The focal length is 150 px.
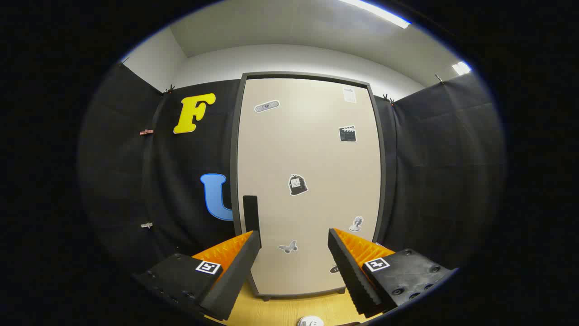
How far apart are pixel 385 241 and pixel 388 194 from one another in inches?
15.87

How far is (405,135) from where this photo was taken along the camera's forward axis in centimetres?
73.8

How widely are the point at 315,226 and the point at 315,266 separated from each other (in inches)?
5.37

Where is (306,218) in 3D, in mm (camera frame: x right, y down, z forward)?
(27, 115, 287)

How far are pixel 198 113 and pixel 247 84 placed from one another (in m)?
0.640

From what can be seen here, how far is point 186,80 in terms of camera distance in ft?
2.244

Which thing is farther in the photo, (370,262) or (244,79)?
(244,79)

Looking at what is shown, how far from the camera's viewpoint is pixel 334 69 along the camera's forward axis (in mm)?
834

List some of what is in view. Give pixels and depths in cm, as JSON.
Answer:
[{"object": "shoe cabinet", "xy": [307, 181], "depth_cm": 28.8}]

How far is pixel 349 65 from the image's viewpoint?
84.9cm

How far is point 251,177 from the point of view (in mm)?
278

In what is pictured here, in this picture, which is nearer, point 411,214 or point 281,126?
point 281,126

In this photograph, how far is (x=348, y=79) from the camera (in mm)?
283

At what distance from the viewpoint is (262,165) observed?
280 millimetres

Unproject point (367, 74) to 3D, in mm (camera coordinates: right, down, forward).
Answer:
(619, -895, 861)

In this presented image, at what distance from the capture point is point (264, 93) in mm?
281

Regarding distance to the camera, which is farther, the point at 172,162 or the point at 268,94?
the point at 172,162

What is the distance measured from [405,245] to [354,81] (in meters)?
1.036
